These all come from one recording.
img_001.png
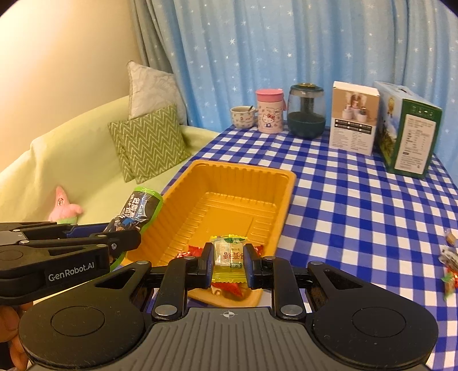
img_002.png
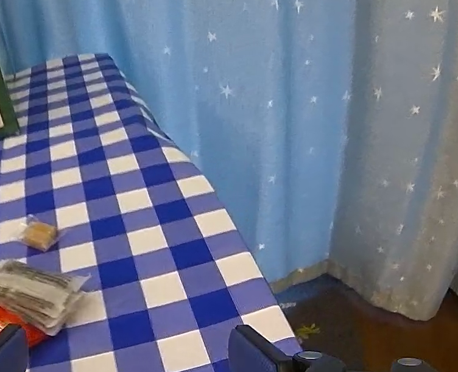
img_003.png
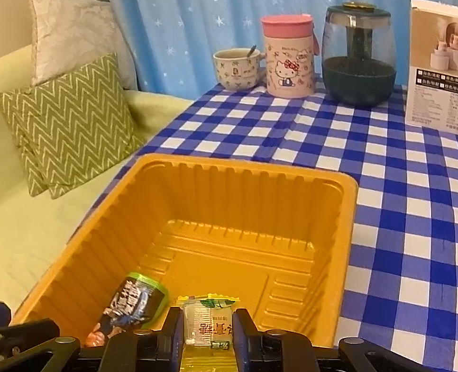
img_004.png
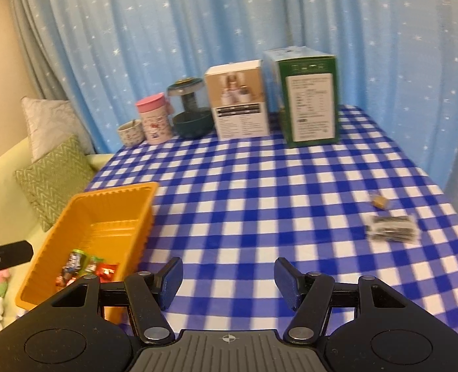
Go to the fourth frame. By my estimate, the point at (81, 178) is 45.8 inches from the camera.
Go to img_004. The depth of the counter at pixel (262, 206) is 16.7 inches.
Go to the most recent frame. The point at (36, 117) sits 40.6 inches from the camera.
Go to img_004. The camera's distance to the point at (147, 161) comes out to 25.7 inches.
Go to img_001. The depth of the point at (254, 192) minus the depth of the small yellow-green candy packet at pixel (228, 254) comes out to 11.6 inches.
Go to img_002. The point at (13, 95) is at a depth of 24.6 inches.
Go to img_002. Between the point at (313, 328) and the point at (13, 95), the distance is 38.1 inches.
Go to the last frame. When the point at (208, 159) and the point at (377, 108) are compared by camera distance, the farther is the point at (377, 108).
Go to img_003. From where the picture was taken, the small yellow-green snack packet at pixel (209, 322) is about 5.1 inches away.
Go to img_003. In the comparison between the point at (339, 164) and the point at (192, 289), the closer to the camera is the point at (192, 289).
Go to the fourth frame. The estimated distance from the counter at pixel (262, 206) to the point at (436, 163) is 33.7 inches.
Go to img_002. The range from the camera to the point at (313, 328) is 47.6 inches.
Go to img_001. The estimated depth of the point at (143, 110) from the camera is 44.3 inches.
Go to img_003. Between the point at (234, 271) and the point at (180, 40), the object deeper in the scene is the point at (180, 40).
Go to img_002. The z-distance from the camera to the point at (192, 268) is 13.1 inches.
